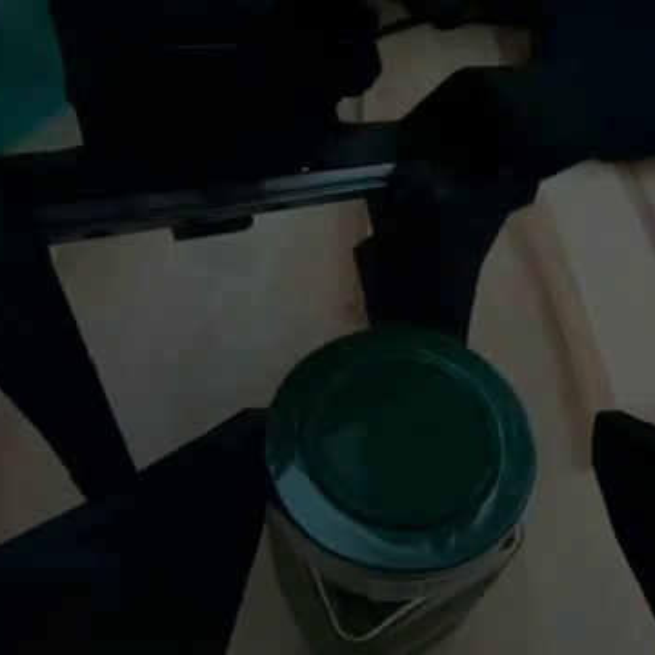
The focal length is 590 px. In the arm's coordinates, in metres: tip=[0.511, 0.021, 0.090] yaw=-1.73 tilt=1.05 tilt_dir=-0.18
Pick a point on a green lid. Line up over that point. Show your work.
Green lid: at (401, 437)
Going straight down, the gripper lands at: (444, 432)
Error right in the picture ~ -0.009 m
Error up in the picture ~ -0.007 m
Picture right, in the arm's axes = (cos(yaw), sin(yaw)) = (cos(-1.73), sin(-1.73)) = (-0.159, -0.987)
Picture up, in the arm's axes = (-sin(yaw), cos(yaw)) = (0.987, -0.159)
Move = error right * picture right + error up * picture up = -0.009 * (-0.159, -0.987) + (-0.007) * (0.987, -0.159) = (-0.005, 0.010) m
Goal = tip + move = (0.511, 0.021) + (-0.005, 0.010) = (0.506, 0.031) m
Distance to move = sqrt((-0.005)**2 + 0.010**2) = 0.011 m
Lined up before moving (within 0.02 m)? 0.011 < 0.02, so yes
